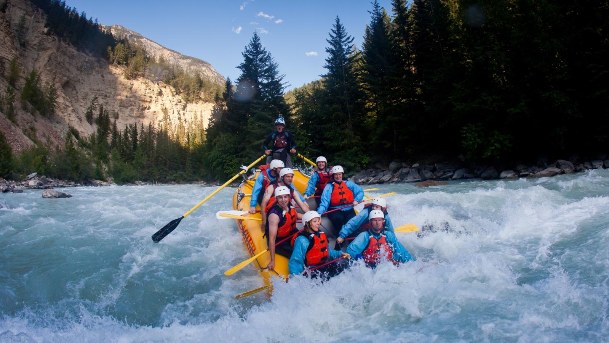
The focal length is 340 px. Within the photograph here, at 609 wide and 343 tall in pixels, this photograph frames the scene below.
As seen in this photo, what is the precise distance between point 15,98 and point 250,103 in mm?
22831

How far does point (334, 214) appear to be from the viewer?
4.87 metres

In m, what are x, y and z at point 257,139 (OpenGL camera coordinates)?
(-3.03, 2.08, -21.61)

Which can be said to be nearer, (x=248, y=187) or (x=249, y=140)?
(x=248, y=187)

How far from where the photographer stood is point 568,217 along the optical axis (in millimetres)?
5254

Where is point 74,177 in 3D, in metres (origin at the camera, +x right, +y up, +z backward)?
(-17.02, -0.45, -24.98)

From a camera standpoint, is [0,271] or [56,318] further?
[0,271]

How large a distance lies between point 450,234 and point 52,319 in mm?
5298

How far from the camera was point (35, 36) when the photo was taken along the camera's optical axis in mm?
40812

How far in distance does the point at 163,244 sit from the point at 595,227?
6605 mm

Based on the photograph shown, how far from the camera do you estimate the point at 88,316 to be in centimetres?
334

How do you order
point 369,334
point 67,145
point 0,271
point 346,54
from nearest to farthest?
point 369,334 < point 0,271 < point 346,54 < point 67,145

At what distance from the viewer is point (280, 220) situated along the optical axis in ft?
12.8

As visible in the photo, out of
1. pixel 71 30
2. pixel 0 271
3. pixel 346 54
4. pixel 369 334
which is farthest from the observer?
pixel 71 30

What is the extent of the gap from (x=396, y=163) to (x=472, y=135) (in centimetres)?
482

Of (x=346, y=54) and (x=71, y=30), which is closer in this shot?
(x=346, y=54)

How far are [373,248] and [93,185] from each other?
27931mm

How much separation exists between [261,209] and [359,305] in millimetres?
1864

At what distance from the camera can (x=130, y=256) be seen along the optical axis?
207 inches

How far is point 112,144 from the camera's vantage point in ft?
151

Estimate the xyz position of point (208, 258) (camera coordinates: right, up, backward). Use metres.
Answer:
(-1.50, -1.37, -5.30)

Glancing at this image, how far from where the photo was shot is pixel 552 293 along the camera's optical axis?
2.93 meters

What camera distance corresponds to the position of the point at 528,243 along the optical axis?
177 inches
